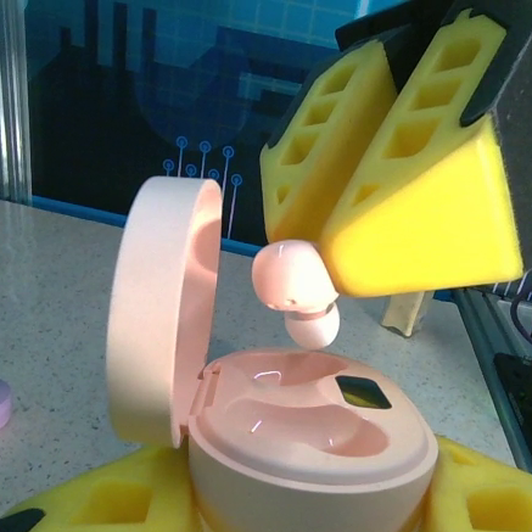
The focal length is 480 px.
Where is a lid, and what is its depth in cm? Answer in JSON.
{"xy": [162, 303], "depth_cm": 5.9}
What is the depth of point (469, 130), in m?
0.081
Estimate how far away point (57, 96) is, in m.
0.717
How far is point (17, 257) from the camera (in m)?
0.553
